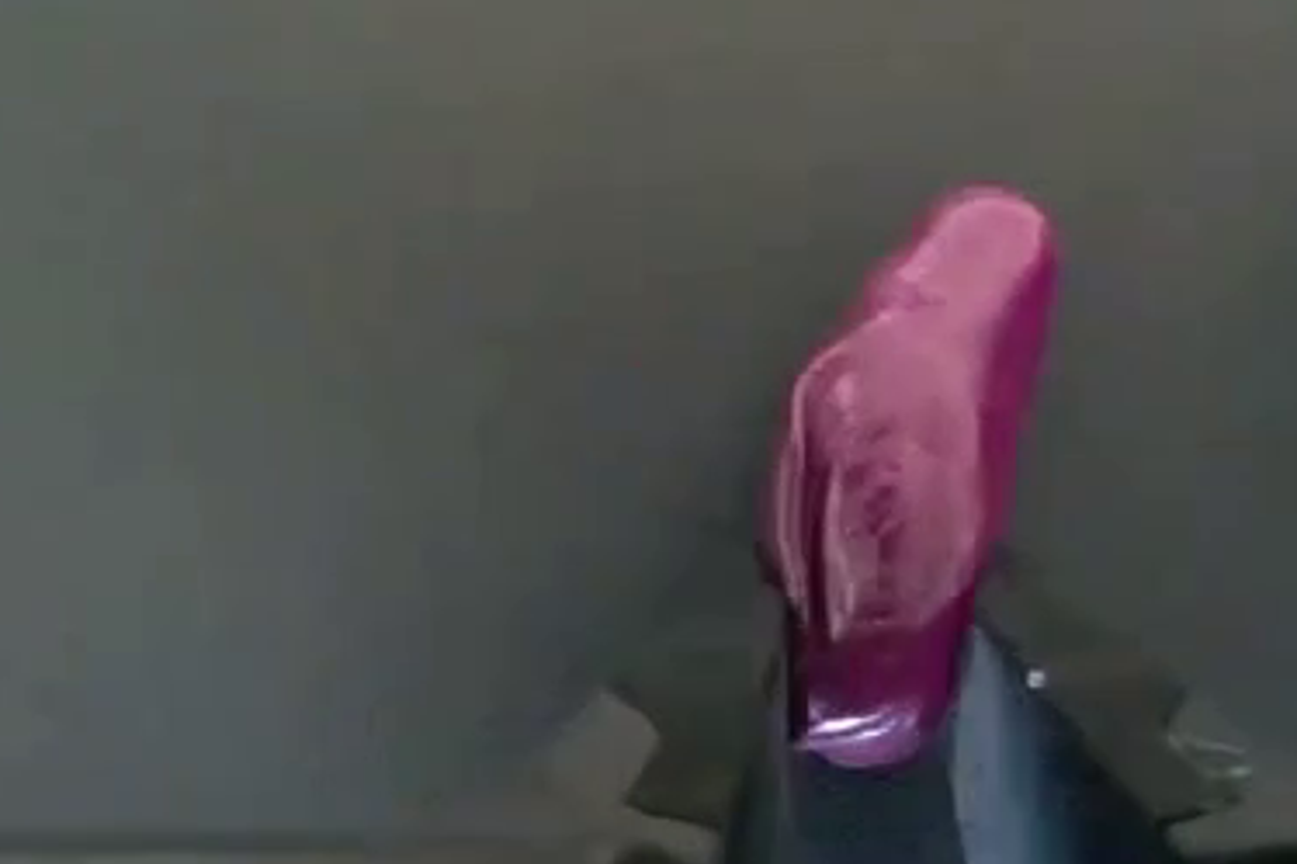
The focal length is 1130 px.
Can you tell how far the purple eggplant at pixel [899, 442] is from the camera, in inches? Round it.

Around 4 in

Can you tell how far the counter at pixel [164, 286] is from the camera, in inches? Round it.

Around 4 in

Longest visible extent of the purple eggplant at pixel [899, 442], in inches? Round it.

Around 2 in

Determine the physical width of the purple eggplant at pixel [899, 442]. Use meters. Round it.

Around 0.02 m

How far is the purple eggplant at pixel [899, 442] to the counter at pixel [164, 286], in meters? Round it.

Around 0.08 m

